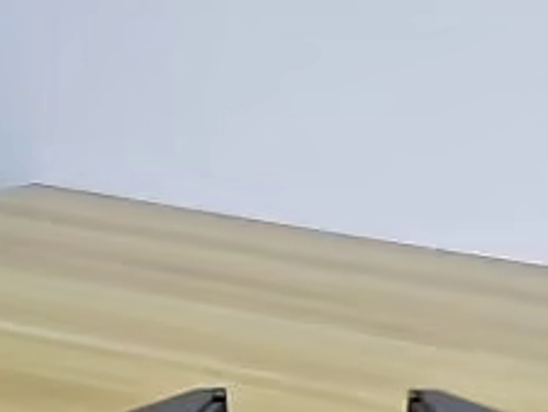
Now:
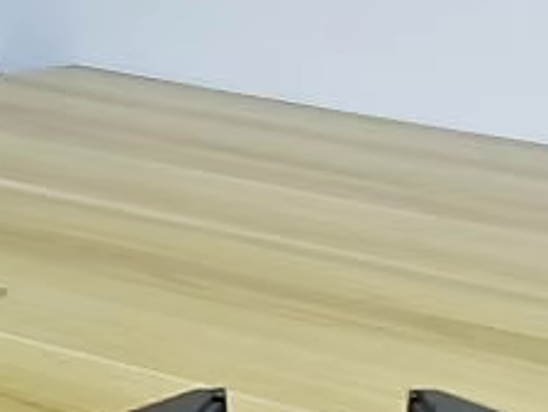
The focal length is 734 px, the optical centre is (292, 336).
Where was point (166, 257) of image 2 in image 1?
[132, 396]
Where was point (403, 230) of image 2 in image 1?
[357, 356]
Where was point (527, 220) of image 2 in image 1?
[473, 341]
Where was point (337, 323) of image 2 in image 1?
out of view
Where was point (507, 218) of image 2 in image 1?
[455, 339]
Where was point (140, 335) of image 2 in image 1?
out of view
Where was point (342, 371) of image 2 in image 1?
out of view
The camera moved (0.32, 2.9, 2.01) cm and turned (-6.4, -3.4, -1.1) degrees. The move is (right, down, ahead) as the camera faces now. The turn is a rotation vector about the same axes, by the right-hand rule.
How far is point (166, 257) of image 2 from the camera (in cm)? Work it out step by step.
In image 1: (132, 396)
Lens distortion: small
Without the rotation = (132, 396) rotated by (6.4, 3.4, 1.1) degrees = (177, 311)
Parallax in y = 311 - 257 = 54 px
Pixels from centre = 311 - 336 = -25 px
Depth = (focal length * move down - pixels from centre * move ahead) / parallax = (734 * 2.9 - (-25) * 2.01) / 54 = (2128.6 - (-50.25)) / 54 = 2178.85 / 54 = 40.3 cm
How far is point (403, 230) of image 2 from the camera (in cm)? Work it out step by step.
In image 1: (357, 356)
Lens distortion: small
Without the rotation = (357, 356) rotated by (6.4, 3.4, 1.1) degrees = (402, 275)
Parallax in y = 275 - 230 = 45 px
Pixels from centre = 275 - 336 = -61 px
Depth = (focal length * move down - pixels from centre * move ahead) / parallax = (734 * 2.9 - (-61) * 2.01) / 45 = (2128.6 - (-122.61)) / 45 = 2251.21 / 45 = 50.0 cm
